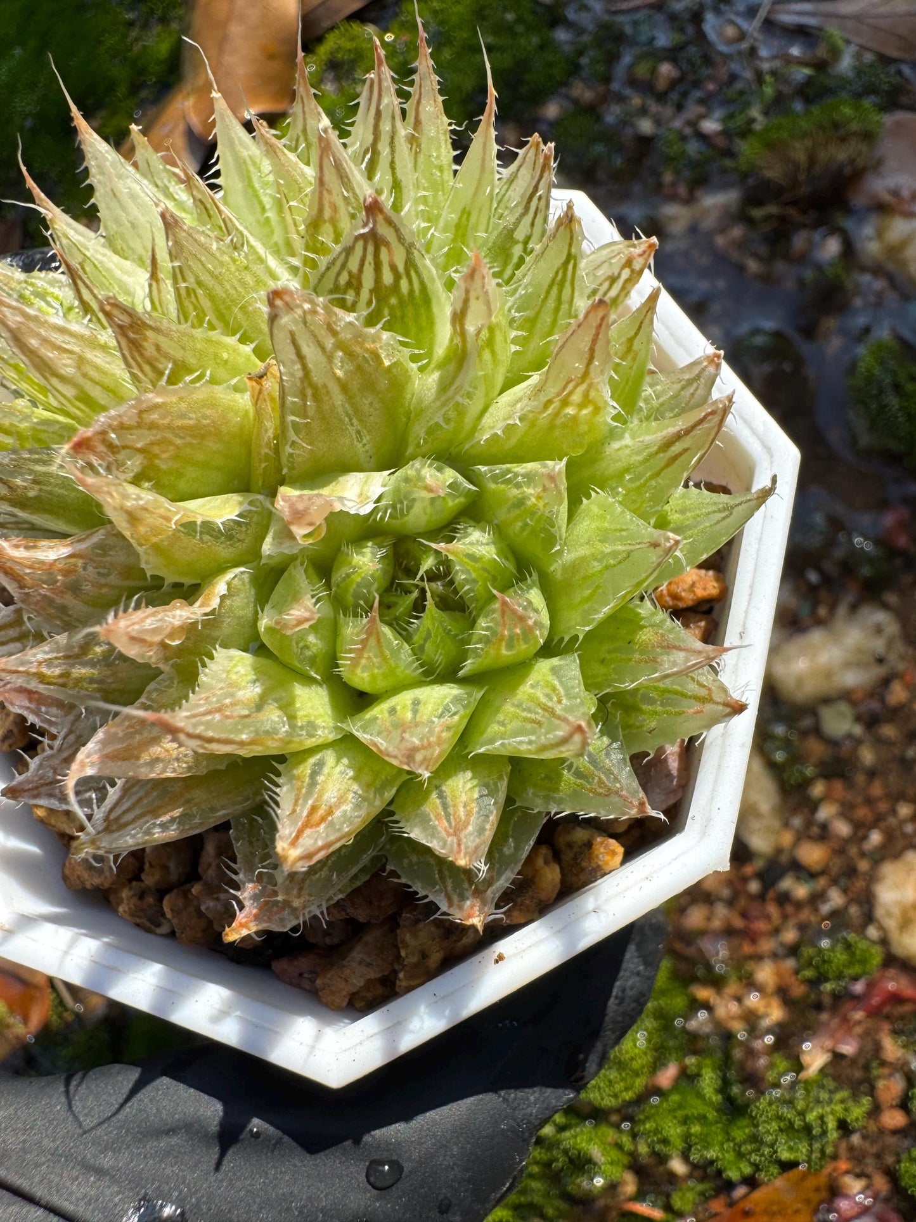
How far is the brown pumice pebble at (584, 854) from where the picture was taken? Give it in mm. A rough figure will do. Answer: 120 mm
